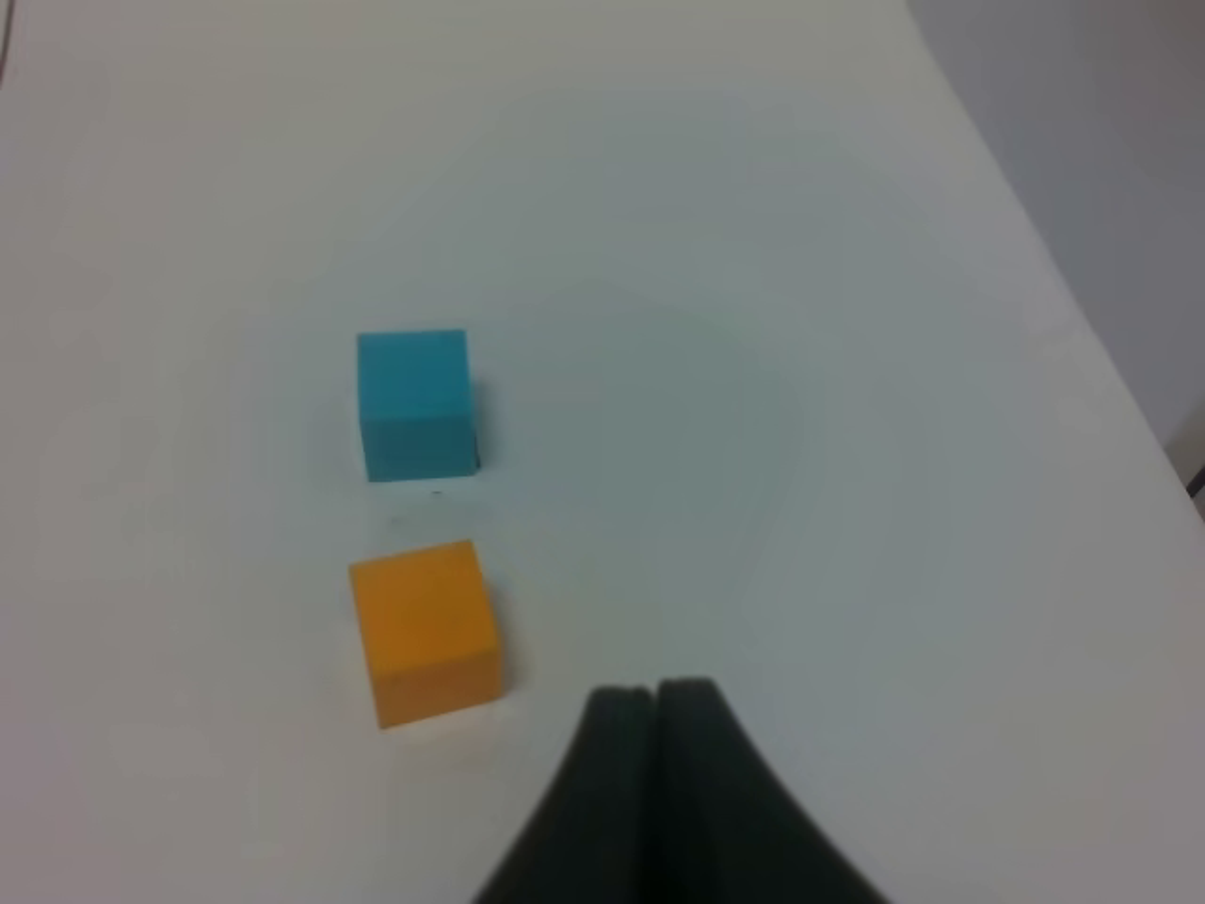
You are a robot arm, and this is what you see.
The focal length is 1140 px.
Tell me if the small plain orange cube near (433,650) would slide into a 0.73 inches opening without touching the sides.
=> no
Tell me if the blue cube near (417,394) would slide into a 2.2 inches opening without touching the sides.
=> yes
